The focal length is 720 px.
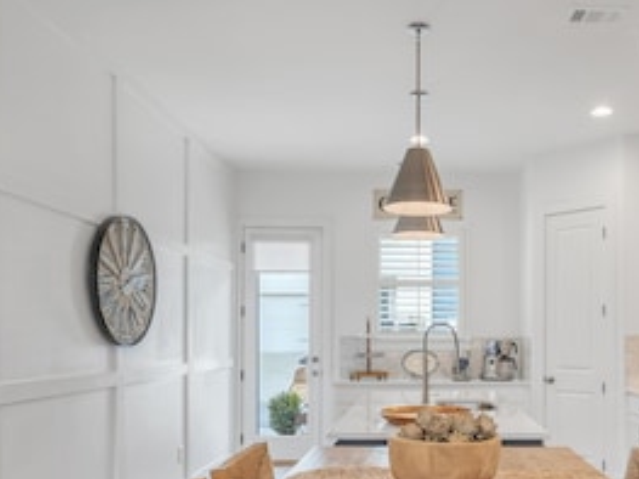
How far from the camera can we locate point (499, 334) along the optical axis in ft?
21.0

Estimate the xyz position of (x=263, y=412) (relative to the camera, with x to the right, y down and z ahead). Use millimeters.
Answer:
(-491, 1611, 6636)

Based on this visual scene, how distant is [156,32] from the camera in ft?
12.7

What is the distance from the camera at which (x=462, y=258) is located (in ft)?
21.3

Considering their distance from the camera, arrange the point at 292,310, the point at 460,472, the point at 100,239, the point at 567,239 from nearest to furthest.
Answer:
the point at 460,472, the point at 100,239, the point at 567,239, the point at 292,310

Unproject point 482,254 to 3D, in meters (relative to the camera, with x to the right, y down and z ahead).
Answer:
(1.52, 0.14, 6.50)

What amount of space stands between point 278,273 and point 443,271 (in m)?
1.53

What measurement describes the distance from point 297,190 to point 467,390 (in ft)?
7.89

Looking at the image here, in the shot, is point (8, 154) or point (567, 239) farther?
point (567, 239)

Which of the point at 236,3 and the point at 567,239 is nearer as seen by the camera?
the point at 236,3

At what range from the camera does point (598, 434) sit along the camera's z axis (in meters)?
5.05

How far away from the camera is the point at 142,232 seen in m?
4.65

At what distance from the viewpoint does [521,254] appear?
21.0ft

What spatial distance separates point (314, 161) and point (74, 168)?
2737mm

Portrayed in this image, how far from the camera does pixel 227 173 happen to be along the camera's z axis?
6.67 meters

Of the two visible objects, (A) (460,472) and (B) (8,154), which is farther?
(B) (8,154)

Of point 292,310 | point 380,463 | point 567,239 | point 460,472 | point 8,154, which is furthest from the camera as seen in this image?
point 292,310

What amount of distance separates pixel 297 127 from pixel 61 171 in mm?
1972

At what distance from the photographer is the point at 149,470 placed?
4690 millimetres

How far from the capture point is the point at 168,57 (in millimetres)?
4199

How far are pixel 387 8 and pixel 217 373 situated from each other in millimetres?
3700

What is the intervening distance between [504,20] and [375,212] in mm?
3319

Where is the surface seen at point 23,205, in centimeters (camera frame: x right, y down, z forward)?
(-127, -12, 347)
